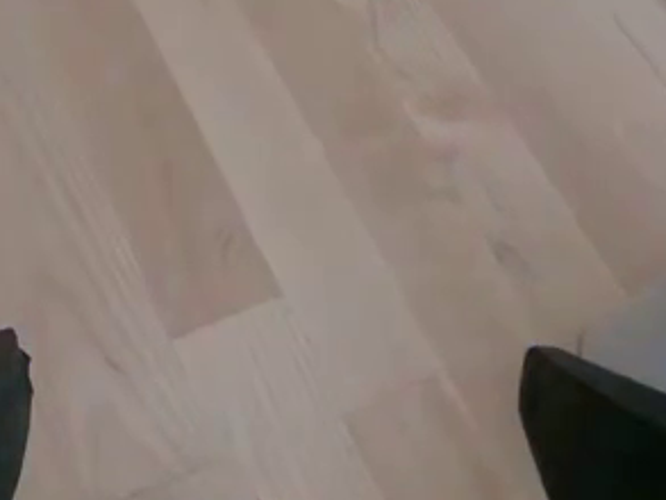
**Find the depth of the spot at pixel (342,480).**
26.4 cm.

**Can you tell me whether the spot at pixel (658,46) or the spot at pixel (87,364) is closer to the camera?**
The spot at pixel (87,364).

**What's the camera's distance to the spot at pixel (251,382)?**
26.9 cm.

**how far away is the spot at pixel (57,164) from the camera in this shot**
28.2 cm.

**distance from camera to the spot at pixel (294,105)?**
32.8 cm.

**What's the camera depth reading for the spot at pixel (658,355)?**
26.9 cm.

